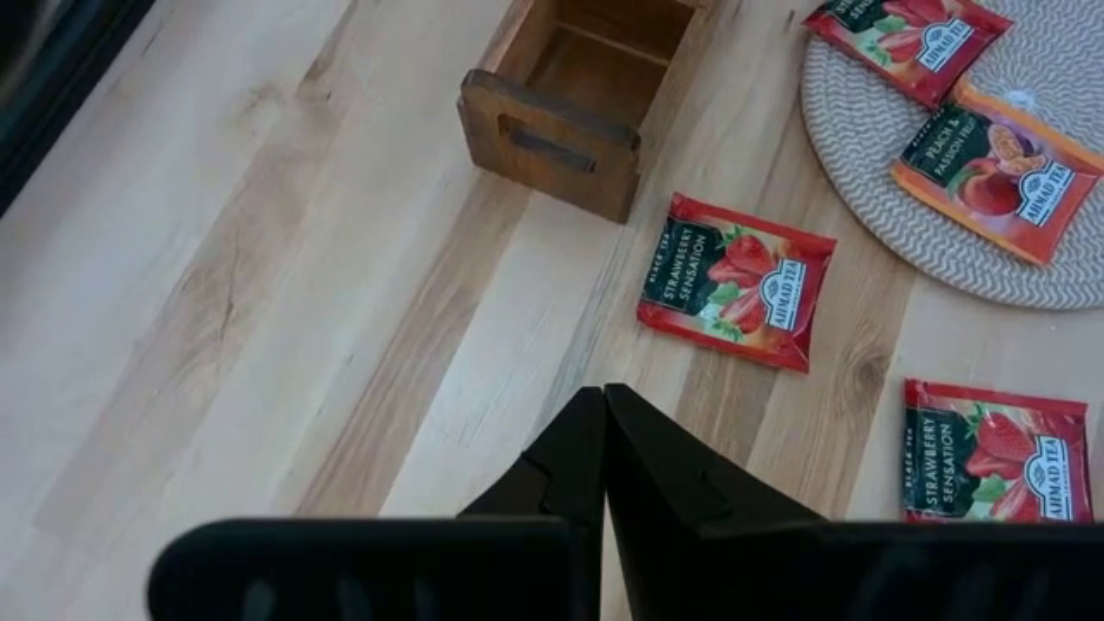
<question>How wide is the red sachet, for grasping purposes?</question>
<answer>72 mm</answer>
